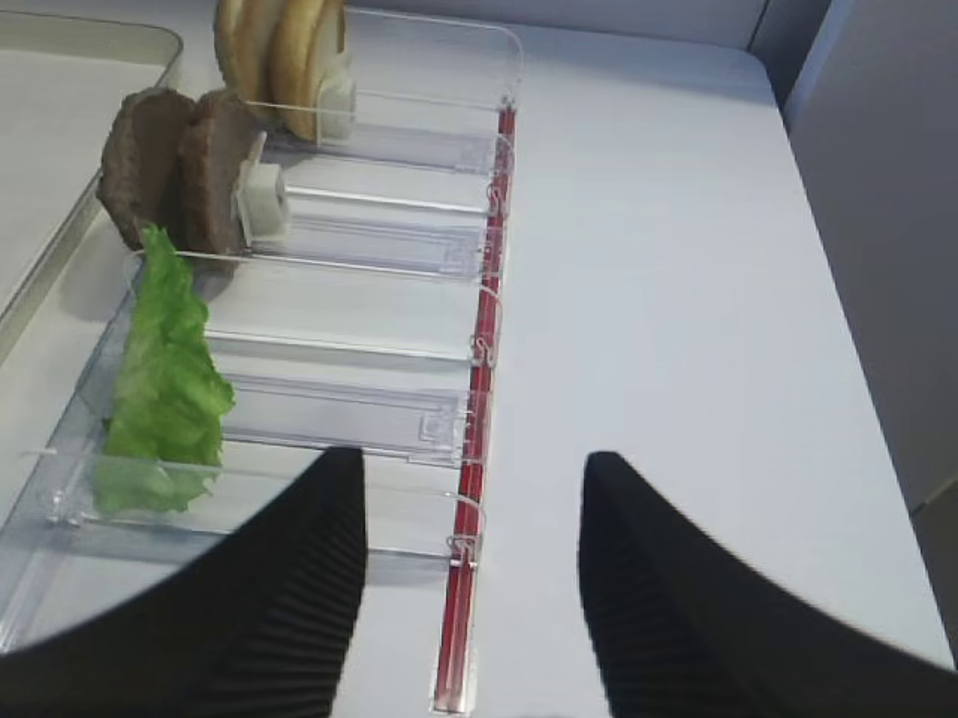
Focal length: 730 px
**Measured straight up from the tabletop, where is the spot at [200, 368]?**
3.1 inches.

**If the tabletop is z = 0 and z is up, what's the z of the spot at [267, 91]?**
1.7 inches.

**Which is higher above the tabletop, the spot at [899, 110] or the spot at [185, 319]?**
The spot at [185, 319].

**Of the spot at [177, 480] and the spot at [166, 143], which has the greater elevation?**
The spot at [166, 143].

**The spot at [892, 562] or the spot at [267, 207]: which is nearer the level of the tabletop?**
The spot at [892, 562].

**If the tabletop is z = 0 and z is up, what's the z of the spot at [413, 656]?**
0.0 inches.

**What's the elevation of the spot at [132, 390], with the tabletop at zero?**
2.2 inches.

